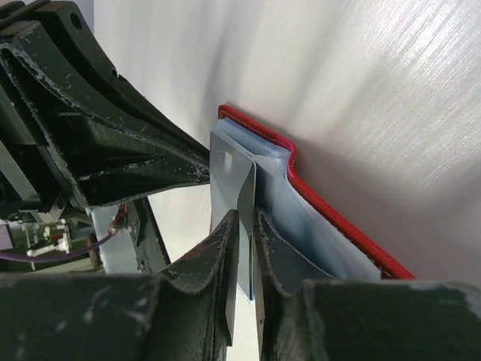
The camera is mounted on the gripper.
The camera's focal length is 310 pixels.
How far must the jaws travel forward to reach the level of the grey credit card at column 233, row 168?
Roughly 0.02 m ahead of the tips.

